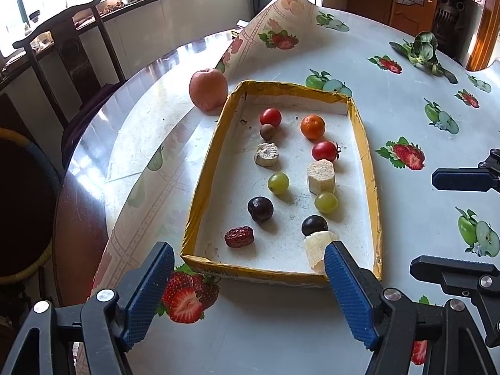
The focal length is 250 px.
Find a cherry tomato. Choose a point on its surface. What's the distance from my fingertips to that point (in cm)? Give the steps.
Where the fingertips would meet: at (248, 243), depth ≈ 13.1 cm
Cherry tomato: at (328, 151), depth ≈ 30.1 cm
Forward = object depth − fingertip depth = 30.1 − 13.1 = 17.0 cm
Right of the fingertips ≈ 10.2 cm
Down from the fingertips ≈ -7.1 cm
Total distance = √(forward² + right² + down²) = √(17.0² + 10.2² + (-7.1)²) = 21.1 cm
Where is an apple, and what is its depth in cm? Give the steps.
Location: (208, 84)
Edges: (189, 95), (227, 83)
Apparent span = √((227 − 189)² + (95 − 83)²) = 40 px
Real span ≈ 6.5 cm
Depth = focal length × real span / apparent span = 250 × 6.5 / 40 = 40.6 cm
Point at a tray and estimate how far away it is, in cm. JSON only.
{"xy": [231, 178], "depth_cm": 30.8}
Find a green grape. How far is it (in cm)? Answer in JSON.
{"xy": [326, 203], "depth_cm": 25.8}
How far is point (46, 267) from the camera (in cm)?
94.2
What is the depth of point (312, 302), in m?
0.21
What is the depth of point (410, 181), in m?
0.30
